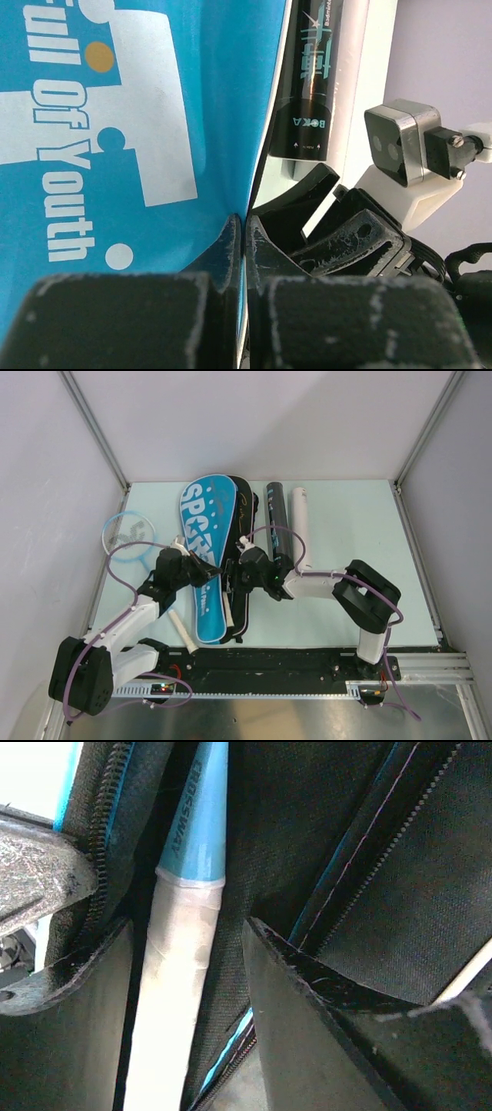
The white racket handle at (184,968) closer than 0.9 centimetres to the fingertips?
No.
